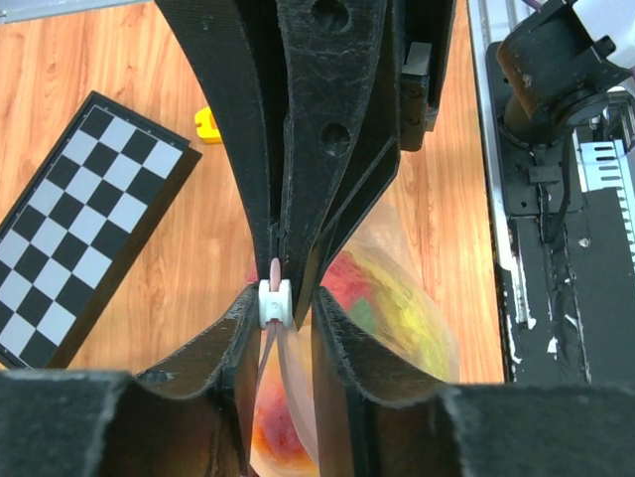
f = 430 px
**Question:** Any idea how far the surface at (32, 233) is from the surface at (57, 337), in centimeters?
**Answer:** I'd say 12.8 centimeters.

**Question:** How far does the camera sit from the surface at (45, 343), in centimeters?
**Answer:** Depth: 44.0 centimeters.

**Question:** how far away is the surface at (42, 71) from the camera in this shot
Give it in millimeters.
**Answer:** Somewhere near 578 millimeters.

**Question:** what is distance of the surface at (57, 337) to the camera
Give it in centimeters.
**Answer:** 44.0 centimeters, roughly.

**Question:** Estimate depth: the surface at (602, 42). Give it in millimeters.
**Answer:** 314 millimeters or so.

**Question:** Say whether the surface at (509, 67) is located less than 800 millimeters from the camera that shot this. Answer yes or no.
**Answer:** yes

